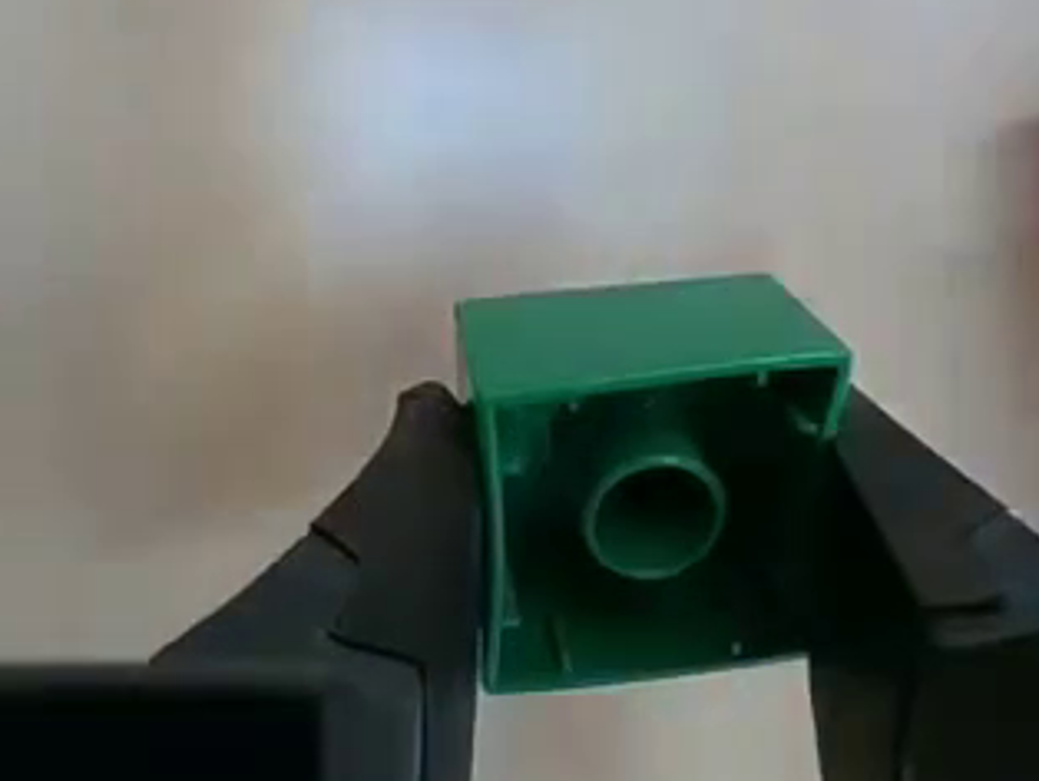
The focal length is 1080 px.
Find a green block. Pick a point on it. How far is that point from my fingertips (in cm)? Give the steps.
Where the fingertips would meet: pixel (587, 442), depth ≈ 10.9 cm
Green block: pixel (656, 478), depth ≈ 9.1 cm
Ahead = object depth - fingertip depth = 9.1 - 10.9 = -1.8 cm
Right of the fingertips ≈ 0.4 cm
Down from the fingertips ≈ 0.0 cm
Distance = sqrt(ahead^2 + right^2 + down^2) = sqrt((-1.8)^2 + 0.4^2 + 0.0^2) = 1.8 cm
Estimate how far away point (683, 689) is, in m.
0.203
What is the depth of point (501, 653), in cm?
9.0
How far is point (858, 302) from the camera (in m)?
0.210
